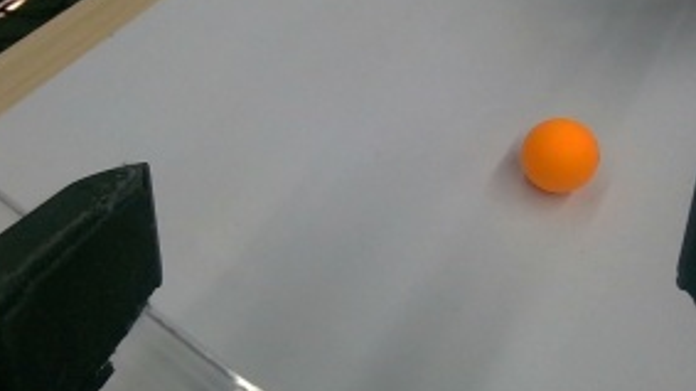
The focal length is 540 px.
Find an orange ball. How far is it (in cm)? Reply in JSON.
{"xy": [561, 148], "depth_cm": 27.6}
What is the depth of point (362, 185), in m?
0.32
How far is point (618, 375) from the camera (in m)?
0.24
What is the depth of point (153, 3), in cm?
46.9
